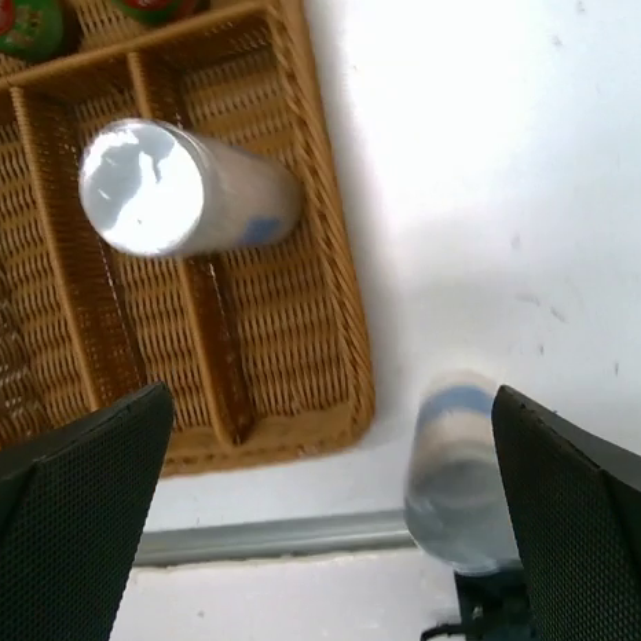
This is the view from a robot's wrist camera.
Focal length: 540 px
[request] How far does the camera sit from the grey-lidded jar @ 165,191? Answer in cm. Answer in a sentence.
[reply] In this image, the depth of the grey-lidded jar @ 165,191 is roughly 22.7 centimetres.
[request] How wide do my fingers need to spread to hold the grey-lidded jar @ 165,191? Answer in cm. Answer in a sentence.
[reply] The real width of the grey-lidded jar @ 165,191 is roughly 5.8 centimetres.
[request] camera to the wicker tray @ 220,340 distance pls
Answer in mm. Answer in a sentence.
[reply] The camera sees the wicker tray @ 220,340 at a depth of 372 millimetres.
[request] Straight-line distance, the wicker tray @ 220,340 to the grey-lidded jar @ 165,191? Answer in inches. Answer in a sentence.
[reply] A string stretched from the wicker tray @ 220,340 to the grey-lidded jar @ 165,191 would measure 6.2 inches.
